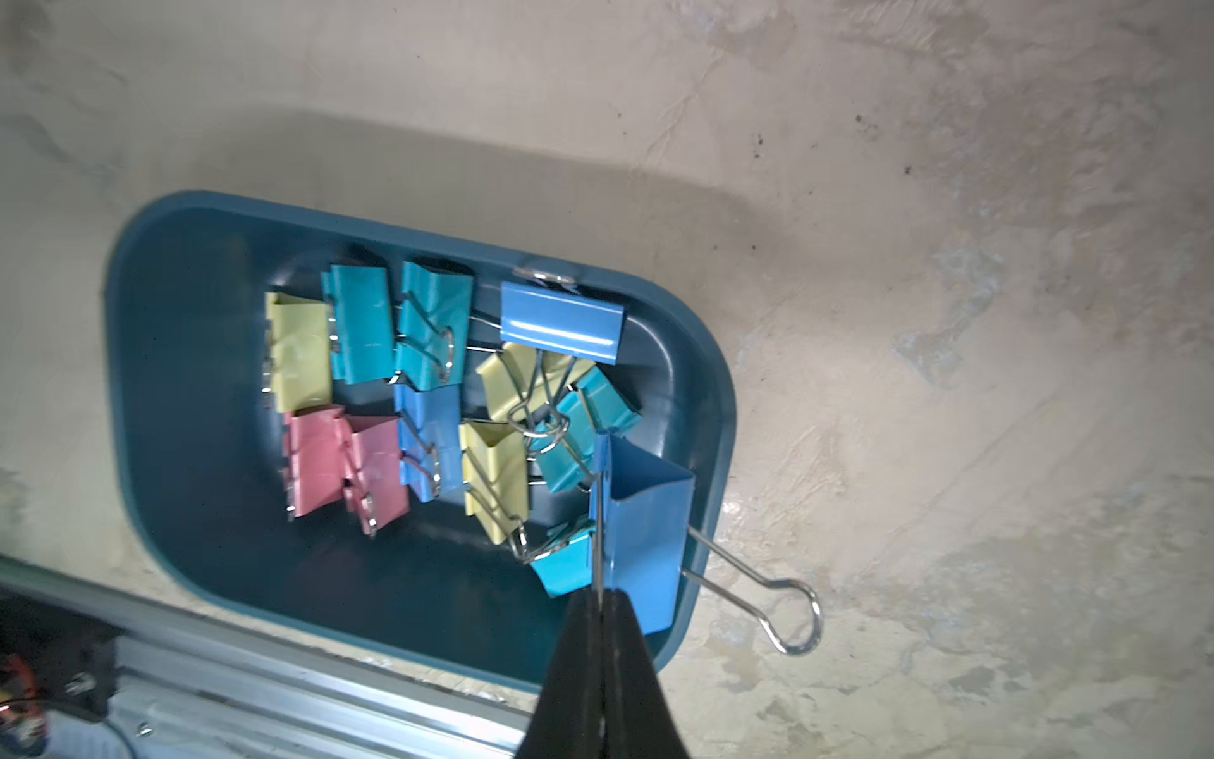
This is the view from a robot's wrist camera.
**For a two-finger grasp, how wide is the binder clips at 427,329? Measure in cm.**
3.3 centimetres

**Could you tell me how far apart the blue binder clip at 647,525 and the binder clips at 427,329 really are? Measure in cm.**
13.2 centimetres

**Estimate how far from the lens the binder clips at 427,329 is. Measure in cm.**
19.5 centimetres

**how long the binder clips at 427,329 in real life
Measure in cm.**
5.2 centimetres

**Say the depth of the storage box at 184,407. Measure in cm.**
19.7 centimetres

